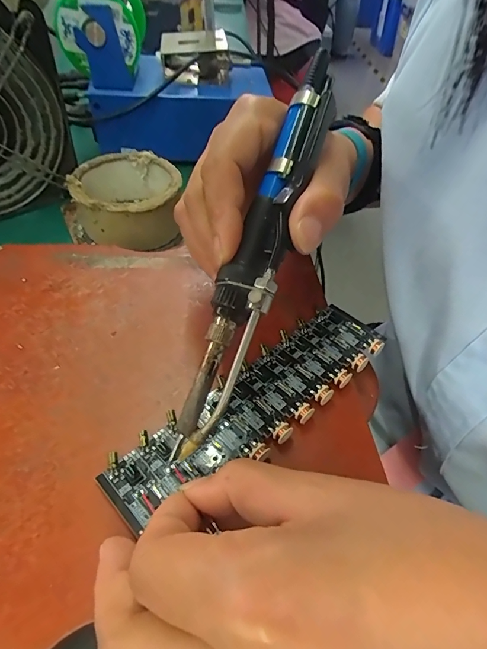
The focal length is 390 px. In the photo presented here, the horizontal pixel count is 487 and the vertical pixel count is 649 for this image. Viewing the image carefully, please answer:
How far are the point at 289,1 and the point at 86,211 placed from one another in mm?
1274

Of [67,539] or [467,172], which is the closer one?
[67,539]

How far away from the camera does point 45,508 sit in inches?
6.35

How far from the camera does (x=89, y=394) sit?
0.199 metres

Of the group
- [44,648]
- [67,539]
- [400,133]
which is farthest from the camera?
[400,133]

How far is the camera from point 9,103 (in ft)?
0.985

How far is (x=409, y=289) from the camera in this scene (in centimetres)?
23.1

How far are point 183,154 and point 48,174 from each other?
14.8 cm

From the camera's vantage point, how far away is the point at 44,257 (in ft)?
0.873

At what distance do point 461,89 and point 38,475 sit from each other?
27.5 centimetres

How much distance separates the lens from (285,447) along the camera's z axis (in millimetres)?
186

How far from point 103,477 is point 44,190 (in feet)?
0.961

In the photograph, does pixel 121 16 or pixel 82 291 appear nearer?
pixel 82 291

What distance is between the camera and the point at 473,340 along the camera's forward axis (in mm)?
192

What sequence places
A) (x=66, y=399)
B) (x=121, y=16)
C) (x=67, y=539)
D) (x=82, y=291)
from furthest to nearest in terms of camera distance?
(x=121, y=16) > (x=82, y=291) > (x=66, y=399) > (x=67, y=539)

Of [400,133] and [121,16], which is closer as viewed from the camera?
[400,133]

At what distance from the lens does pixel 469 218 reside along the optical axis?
0.201 m

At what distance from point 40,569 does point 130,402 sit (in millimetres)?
76

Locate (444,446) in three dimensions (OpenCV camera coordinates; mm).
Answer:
(107, 65, 205)

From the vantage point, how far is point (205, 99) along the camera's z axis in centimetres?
40.5

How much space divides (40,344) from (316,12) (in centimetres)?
149.0

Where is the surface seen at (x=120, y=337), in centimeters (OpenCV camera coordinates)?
(-7.1, 0.8, 22.7)

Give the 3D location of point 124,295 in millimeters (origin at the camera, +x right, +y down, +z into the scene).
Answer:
(-75, -18, 251)
